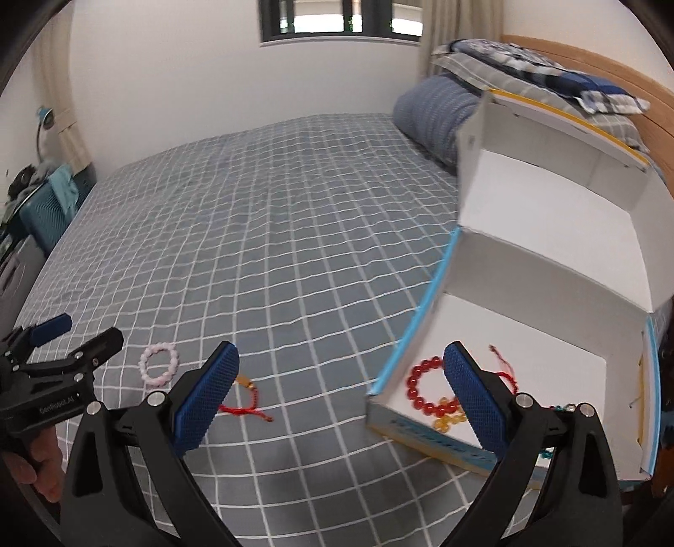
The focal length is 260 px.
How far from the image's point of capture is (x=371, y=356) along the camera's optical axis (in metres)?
0.295

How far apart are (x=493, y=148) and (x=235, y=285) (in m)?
0.499

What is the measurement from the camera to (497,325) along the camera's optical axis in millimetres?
314

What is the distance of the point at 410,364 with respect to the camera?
0.941 ft

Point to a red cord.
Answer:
(512, 381)

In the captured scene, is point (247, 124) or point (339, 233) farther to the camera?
point (247, 124)

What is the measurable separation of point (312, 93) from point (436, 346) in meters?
1.077

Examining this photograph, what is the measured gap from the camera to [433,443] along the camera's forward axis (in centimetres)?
16.4

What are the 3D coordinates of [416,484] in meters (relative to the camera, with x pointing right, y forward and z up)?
(0.070, 0.185, -0.208)

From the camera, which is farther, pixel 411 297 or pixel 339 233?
pixel 339 233

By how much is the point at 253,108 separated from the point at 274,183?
54.0 cm

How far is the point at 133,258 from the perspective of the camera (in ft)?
1.498

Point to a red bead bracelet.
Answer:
[428, 389]

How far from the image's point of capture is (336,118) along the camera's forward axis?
0.950 metres

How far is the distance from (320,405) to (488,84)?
823 millimetres

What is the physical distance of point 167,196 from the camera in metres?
0.663

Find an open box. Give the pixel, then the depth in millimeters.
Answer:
(547, 336), 288 millimeters

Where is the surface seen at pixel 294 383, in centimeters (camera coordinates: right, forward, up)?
(-5.7, 27.1, -12.4)

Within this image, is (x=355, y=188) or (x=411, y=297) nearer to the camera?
(x=411, y=297)

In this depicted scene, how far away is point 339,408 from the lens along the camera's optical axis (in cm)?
25.1
